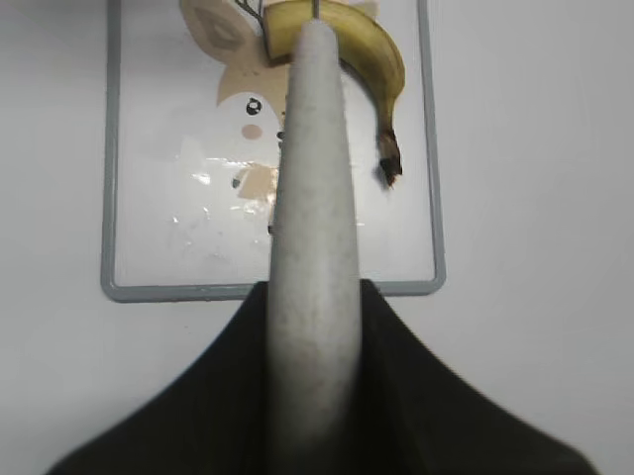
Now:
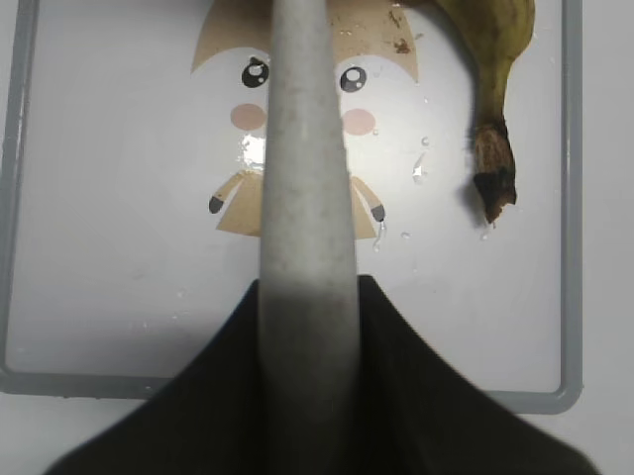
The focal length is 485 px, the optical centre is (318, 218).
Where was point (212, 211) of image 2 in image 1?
[233, 187]
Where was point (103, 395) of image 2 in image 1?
[174, 297]
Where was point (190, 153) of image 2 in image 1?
[218, 154]
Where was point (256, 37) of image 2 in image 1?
[252, 85]
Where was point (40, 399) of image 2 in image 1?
[131, 305]
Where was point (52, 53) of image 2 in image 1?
[130, 97]
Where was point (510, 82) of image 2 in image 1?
[396, 110]
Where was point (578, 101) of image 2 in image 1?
[432, 119]
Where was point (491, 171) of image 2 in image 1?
[388, 157]
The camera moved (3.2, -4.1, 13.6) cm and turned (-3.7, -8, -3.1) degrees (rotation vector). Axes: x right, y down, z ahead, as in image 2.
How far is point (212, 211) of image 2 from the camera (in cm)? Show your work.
Same point in image 1: (233, 187)
Lens distortion: small
With the camera's turn undone = (233, 187) rotated by (3.7, 8, 3.1) degrees = (304, 153)
Shift in x = 304 − 212 = 92 px
Pixels from centre = 304 − 318 = -14 px
Depth = (focal length × move right − pixels from centre × move ahead) ÷ shift = (485 × 3.2 − (-14) × 13.6) ÷ 92 = (1552 − (-190.4)) ÷ 92 = 1742.4 ÷ 92 = 18.9 cm
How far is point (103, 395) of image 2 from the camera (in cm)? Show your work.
Same point in image 1: (174, 297)
Lens distortion: small
With the camera's turn undone = (174, 297) rotated by (3.7, 8, 3.1) degrees = (243, 257)
Shift in x = 243 − 103 = 140 px
Pixels from centre = 243 − 318 = -75 px
Depth = (focal length × move right − pixels from centre × move ahead) ÷ shift = (485 × 3.2 − (-75) × 13.6) ÷ 140 = (1552 − (-1020)) ÷ 140 = 2572 ÷ 140 = 18.4 cm
